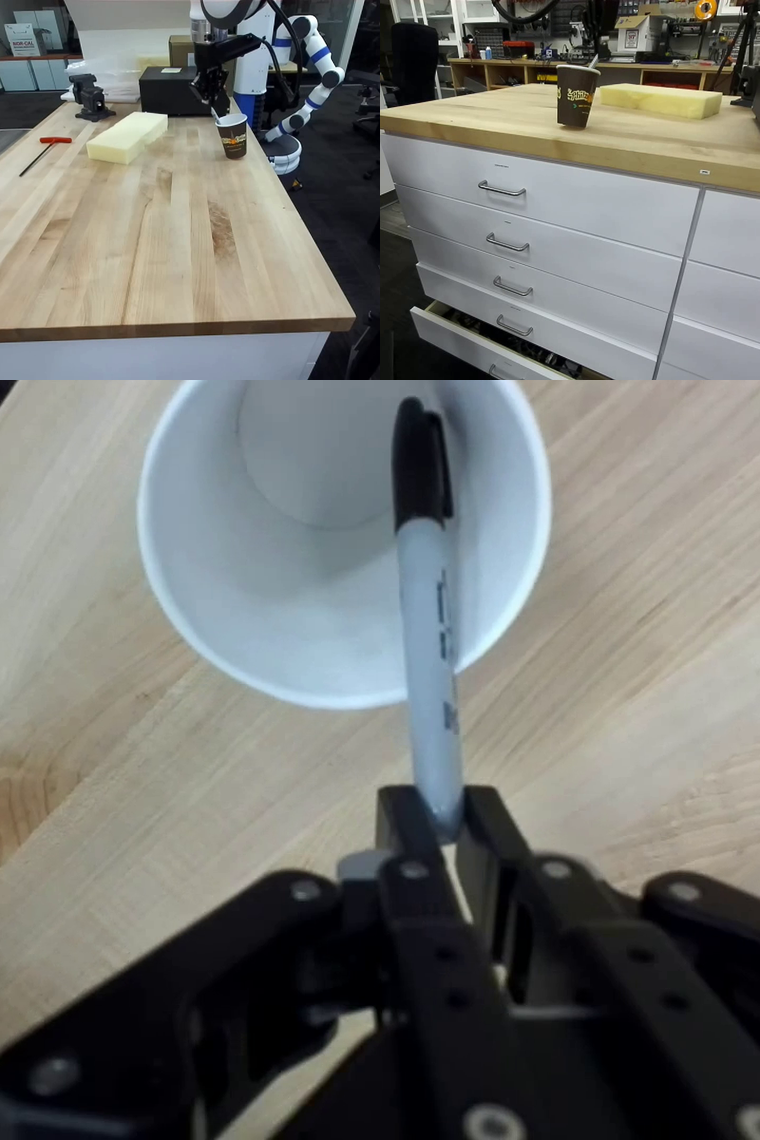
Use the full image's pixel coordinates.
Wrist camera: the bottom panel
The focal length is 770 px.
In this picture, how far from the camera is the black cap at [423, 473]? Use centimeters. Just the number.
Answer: 18.1
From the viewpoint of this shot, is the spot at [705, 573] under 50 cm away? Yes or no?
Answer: yes
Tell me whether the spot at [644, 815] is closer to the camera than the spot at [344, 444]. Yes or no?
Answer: no
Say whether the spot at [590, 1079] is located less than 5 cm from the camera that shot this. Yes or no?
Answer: no
